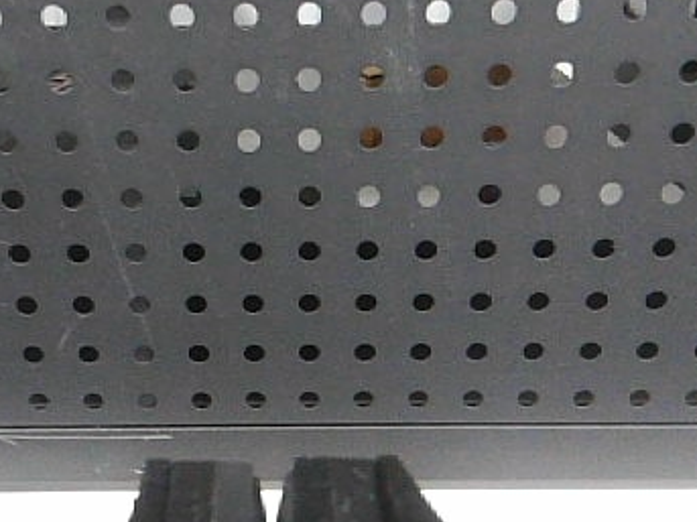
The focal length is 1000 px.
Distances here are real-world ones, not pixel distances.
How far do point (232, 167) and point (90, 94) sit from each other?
41 mm

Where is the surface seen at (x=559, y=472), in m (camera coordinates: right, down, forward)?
(0.063, 0.064, 0.310)

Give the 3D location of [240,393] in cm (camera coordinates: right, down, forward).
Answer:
(-3.1, 3.9, 29.3)

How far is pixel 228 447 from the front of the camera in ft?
0.987

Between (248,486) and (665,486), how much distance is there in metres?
0.233

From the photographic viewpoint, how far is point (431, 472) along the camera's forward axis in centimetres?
30.7

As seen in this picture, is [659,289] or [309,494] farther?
[659,289]

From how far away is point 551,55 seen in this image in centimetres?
25.8

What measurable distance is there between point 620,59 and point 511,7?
0.031 meters

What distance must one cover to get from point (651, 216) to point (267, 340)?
0.359ft

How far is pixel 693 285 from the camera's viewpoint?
0.286 m

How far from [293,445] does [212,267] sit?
0.209 feet

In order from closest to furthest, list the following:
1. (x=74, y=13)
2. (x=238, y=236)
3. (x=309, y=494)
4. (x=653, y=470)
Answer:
1. (x=309, y=494)
2. (x=74, y=13)
3. (x=238, y=236)
4. (x=653, y=470)

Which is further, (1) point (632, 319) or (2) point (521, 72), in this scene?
(1) point (632, 319)

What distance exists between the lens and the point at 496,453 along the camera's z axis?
30.6 cm

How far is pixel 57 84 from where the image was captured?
255 millimetres

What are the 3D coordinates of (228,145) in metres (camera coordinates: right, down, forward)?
(-0.031, -0.030, 0.263)

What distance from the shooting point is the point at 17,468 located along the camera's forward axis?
0.983 ft

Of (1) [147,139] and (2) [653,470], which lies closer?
(1) [147,139]

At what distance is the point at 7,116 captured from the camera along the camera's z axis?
256 millimetres

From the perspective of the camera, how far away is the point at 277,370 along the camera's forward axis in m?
0.290

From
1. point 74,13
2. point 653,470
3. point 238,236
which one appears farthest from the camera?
point 653,470

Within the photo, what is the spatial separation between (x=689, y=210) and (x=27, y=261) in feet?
0.590
